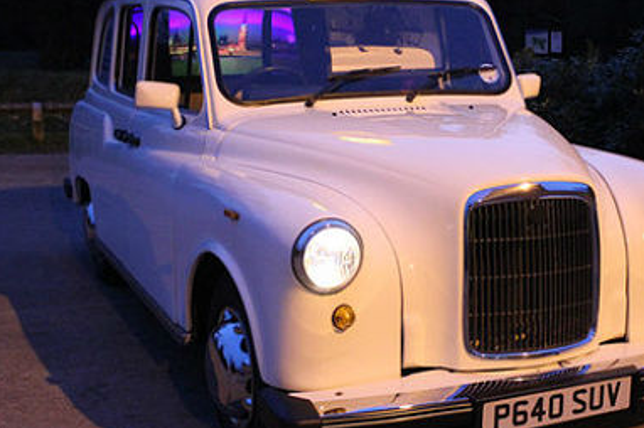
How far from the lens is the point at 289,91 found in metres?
4.48

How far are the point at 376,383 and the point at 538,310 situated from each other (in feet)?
2.22

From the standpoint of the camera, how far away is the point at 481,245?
133 inches

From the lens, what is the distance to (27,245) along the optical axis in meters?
8.03

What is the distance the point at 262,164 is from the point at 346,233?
31.8 inches

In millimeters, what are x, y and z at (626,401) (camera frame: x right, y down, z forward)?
(1120, 693, 3447)

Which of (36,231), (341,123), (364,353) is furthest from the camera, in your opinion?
(36,231)

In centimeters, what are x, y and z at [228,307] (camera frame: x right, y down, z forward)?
(-37, 37, 382)

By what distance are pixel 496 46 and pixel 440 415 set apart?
244 cm

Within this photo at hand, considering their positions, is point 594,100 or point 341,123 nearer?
point 341,123

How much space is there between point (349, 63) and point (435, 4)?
677 mm

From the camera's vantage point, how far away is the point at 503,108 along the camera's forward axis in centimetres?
464

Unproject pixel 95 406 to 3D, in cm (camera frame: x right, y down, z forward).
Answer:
(-106, 90, 453)

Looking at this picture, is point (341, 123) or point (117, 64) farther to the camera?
point (117, 64)

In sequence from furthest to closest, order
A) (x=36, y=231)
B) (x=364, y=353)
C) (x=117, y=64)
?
(x=36, y=231) > (x=117, y=64) > (x=364, y=353)

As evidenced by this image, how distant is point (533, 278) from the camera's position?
136 inches

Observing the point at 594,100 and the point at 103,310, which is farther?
the point at 594,100

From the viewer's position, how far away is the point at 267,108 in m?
4.40

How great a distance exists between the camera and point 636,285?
12.0 ft

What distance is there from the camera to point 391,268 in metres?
3.34

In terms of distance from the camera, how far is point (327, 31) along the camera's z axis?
15.0 ft

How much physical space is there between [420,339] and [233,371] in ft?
2.61

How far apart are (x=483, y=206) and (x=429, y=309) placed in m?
0.42
